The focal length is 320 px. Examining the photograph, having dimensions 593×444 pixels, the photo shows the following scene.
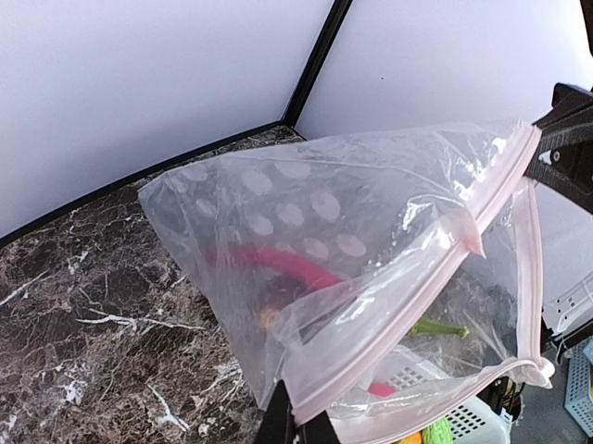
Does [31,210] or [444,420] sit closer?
[444,420]

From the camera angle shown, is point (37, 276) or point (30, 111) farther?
point (37, 276)

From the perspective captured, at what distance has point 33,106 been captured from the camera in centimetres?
29.4

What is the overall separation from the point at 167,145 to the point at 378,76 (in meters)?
0.498

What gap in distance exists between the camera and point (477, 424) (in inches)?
12.65

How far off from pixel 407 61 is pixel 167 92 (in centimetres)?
51.2

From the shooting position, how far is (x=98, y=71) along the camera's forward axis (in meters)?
0.346

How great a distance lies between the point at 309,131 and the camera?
855 millimetres

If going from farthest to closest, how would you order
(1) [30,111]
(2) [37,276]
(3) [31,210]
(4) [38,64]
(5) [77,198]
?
(5) [77,198]
(3) [31,210]
(2) [37,276]
(1) [30,111]
(4) [38,64]

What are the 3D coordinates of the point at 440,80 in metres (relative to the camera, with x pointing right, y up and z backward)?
(0.333, 0.312, -0.594)

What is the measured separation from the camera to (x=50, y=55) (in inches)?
10.64

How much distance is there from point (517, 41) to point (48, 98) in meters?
0.813

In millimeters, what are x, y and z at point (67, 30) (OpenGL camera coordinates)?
(-265, 232, -266)

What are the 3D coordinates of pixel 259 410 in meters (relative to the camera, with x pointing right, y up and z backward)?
(-0.035, -0.229, -0.343)

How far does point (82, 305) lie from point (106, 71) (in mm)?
317

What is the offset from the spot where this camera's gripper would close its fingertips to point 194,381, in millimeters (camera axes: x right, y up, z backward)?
(-116, -137, -247)

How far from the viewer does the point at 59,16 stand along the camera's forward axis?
24.5 cm

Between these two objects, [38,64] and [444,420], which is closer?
[38,64]

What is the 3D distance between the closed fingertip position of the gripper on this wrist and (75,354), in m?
0.347

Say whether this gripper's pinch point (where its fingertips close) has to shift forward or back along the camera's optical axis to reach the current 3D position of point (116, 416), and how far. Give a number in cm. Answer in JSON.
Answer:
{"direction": "forward", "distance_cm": 18.3}

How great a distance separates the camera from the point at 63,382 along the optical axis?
272 mm

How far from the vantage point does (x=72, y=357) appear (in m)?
0.296

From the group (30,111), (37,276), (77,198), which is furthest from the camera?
(77,198)

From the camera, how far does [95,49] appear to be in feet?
1.043

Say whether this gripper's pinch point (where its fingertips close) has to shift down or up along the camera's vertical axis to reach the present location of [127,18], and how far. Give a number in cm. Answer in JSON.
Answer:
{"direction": "up", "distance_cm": 32.4}

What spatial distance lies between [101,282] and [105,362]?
11.1cm

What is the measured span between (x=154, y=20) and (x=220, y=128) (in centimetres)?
31.7
